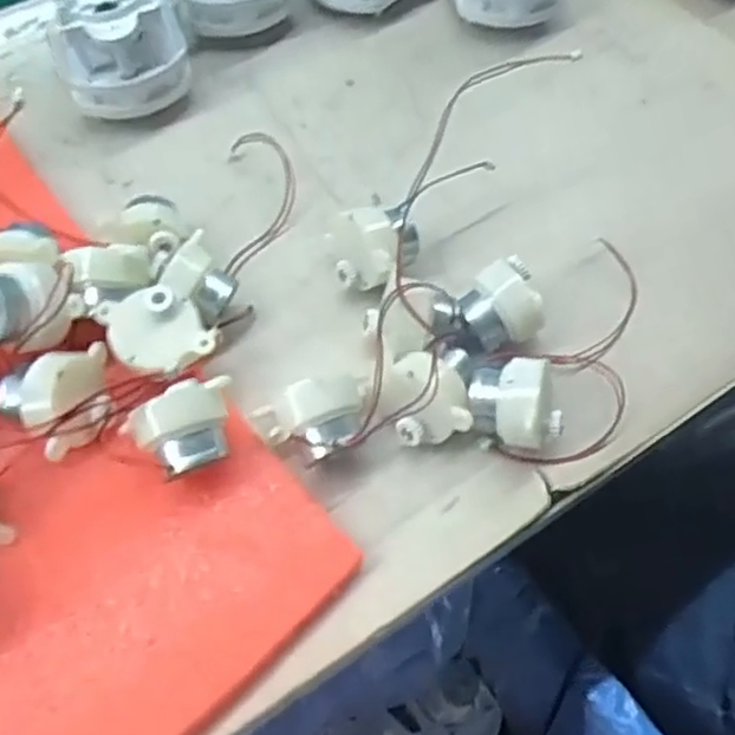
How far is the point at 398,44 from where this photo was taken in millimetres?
387

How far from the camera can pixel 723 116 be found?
36.9 cm

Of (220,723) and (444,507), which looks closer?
(220,723)

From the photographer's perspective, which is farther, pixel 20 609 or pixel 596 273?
pixel 596 273

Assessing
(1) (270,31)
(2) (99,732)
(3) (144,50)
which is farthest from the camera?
(1) (270,31)

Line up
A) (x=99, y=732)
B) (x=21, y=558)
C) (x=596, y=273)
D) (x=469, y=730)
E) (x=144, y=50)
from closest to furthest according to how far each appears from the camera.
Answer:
1. (x=99, y=732)
2. (x=21, y=558)
3. (x=596, y=273)
4. (x=144, y=50)
5. (x=469, y=730)

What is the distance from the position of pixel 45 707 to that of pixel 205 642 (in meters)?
0.049

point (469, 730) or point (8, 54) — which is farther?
point (469, 730)

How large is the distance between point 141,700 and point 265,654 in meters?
0.038

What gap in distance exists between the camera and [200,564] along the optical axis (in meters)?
0.245

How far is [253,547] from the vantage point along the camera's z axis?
0.248 metres

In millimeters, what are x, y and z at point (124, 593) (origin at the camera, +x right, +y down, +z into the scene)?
(-78, 72, 240)

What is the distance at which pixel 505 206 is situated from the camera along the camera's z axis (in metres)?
0.334

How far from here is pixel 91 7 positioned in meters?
0.326

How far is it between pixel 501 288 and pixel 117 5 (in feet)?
0.680

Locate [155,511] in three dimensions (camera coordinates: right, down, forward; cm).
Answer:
(-7.1, 4.8, 25.3)

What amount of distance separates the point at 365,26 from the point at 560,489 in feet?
0.854

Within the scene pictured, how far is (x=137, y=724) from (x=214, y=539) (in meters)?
0.059

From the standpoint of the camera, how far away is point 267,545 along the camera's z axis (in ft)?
0.817

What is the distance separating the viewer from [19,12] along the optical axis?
398 mm

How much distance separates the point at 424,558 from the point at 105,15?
0.259m

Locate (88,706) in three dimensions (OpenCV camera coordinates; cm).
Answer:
(-8.3, 10.0, 22.1)

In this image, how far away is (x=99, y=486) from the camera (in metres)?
0.255
